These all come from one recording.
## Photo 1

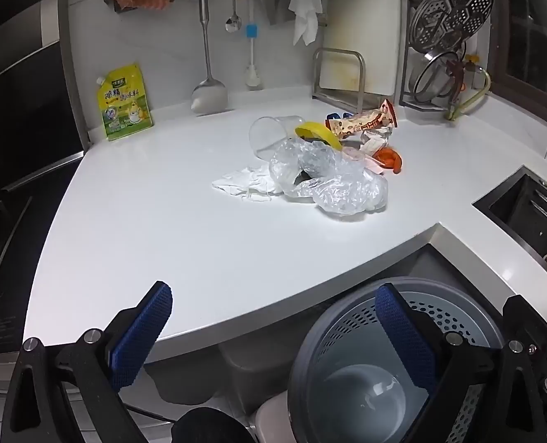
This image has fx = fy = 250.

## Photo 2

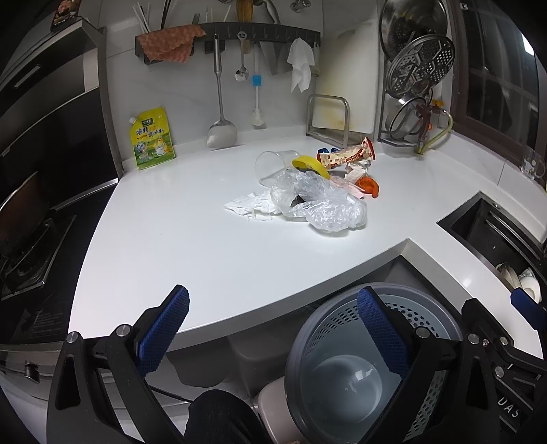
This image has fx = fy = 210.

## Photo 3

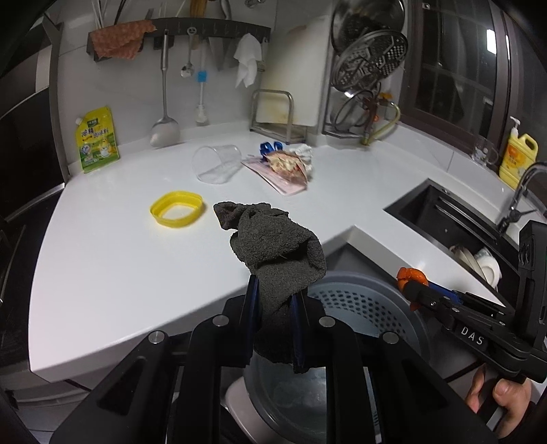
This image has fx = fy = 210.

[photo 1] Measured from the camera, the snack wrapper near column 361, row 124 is 37 centimeters away.
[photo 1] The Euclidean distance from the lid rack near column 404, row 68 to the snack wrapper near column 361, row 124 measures 32 centimeters.
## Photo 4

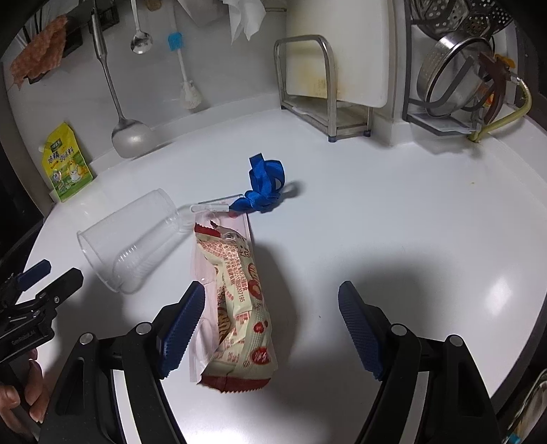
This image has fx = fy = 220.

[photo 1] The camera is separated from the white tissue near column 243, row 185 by 32 centimeters.
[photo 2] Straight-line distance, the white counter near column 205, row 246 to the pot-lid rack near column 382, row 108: 63 centimeters.
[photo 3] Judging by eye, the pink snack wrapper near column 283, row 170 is 37 centimeters from the camera.
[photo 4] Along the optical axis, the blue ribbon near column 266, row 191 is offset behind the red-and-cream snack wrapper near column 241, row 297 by 11 centimeters.
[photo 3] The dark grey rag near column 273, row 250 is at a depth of 11 centimeters.
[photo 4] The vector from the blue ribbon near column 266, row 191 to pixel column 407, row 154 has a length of 23 centimeters.
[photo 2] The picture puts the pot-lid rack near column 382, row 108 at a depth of 50 centimeters.
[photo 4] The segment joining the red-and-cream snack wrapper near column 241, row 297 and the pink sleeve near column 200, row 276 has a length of 8 centimeters.
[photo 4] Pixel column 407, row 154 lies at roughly 27 centimeters from the camera.
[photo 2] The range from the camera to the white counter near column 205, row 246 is 26 centimeters.
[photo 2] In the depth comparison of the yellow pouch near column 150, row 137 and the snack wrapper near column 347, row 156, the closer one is the snack wrapper.
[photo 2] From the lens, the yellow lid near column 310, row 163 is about 33 centimeters away.
